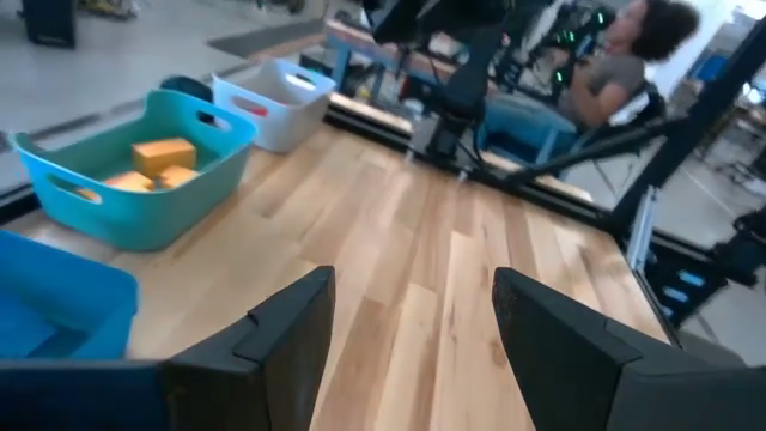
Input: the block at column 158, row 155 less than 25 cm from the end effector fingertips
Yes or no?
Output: no
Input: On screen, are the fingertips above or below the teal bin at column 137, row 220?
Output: below
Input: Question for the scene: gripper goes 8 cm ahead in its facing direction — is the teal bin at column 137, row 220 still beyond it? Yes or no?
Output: yes
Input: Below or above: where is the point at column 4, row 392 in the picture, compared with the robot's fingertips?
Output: below
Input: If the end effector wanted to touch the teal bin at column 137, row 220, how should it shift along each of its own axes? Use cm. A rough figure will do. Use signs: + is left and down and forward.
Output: [22, 6, 21]
